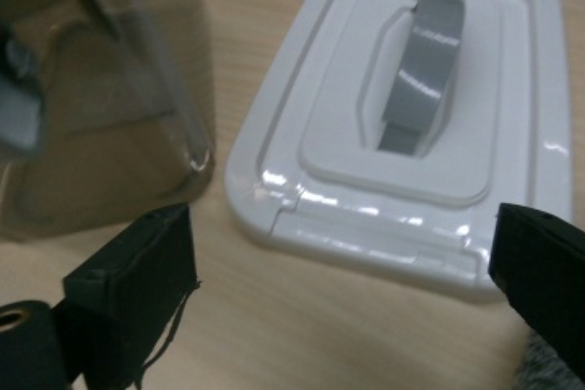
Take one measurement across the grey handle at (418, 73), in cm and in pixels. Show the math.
Physical size ≈ 2.4 cm
Endpoints: (400, 68), (446, 82)
Size in pixels = sqrt((446 - 400)^2 + (82 - 68)^2) = 48 px
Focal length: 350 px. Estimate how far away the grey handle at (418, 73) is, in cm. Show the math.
Depth = focal length * physical size / size in pixels = 350 * 2.4 / 48 = 17.5 cm
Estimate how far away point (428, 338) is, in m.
0.15
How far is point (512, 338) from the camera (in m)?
0.14
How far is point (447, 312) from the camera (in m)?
0.15
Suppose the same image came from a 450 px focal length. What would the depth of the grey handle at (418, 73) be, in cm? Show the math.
Depth = focal length * physical size / size in pixels = 450 * 2.4 / 48 = 22.5 cm
